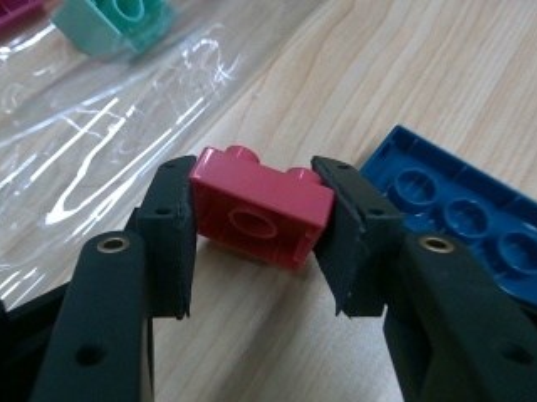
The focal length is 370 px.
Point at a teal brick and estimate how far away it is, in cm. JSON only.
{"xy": [114, 22], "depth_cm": 14.1}
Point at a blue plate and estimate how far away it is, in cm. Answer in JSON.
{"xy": [482, 223], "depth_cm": 10.6}
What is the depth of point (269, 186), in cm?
8.1
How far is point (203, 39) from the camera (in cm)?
15.9
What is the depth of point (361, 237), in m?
0.072
